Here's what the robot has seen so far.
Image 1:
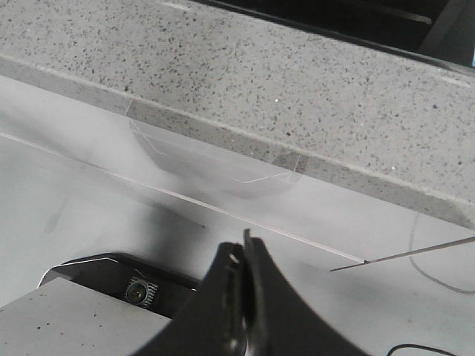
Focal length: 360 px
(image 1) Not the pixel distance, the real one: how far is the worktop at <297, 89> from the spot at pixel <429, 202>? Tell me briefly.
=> The distance is about 10.7 centimeters.
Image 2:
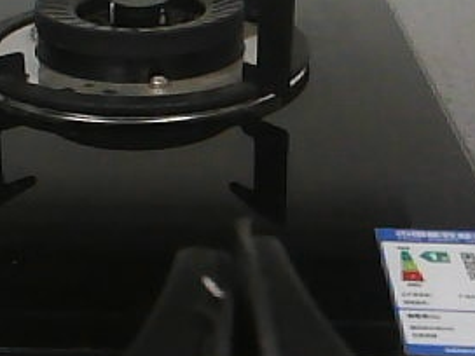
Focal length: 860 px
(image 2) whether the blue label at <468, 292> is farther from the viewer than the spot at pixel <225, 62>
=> no
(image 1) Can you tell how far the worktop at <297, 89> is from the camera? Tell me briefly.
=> 24.0 centimeters.
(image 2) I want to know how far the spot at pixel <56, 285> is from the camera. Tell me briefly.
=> About 27.3 centimeters.
